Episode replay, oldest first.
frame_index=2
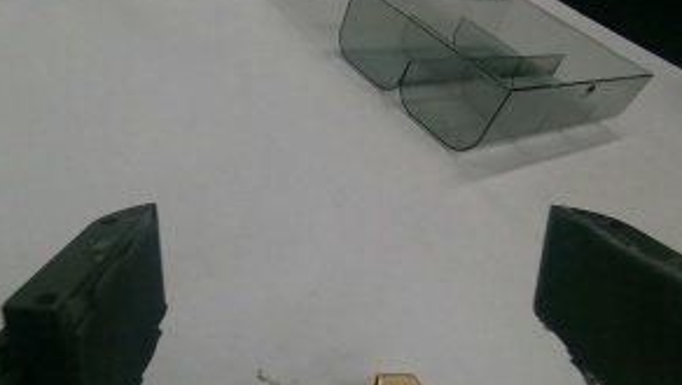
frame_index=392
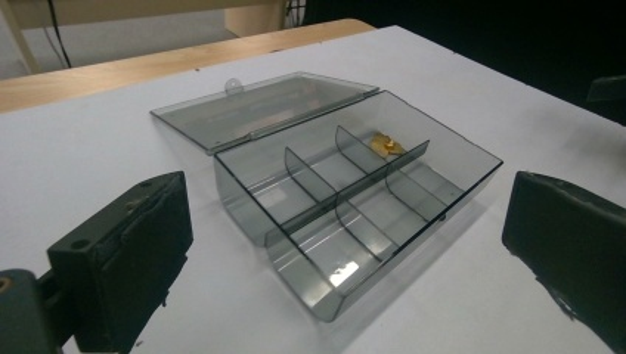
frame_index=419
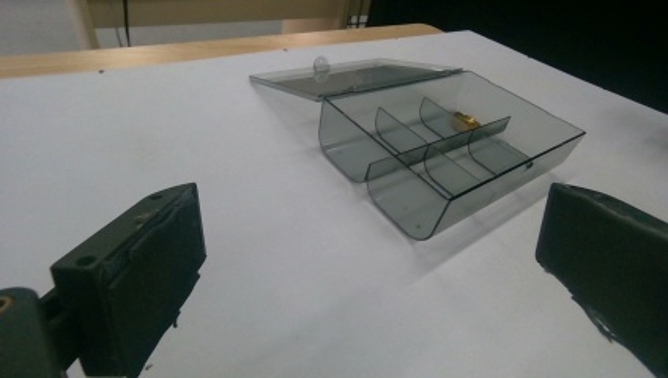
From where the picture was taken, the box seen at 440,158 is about 28 cm away.
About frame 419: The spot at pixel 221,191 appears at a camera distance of 23 cm.
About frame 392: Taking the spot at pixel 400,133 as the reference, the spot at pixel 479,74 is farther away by 17 cm.
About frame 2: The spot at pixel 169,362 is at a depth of 13 cm.
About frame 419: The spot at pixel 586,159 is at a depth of 34 cm.
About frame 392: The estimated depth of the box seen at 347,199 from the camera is 24 cm.
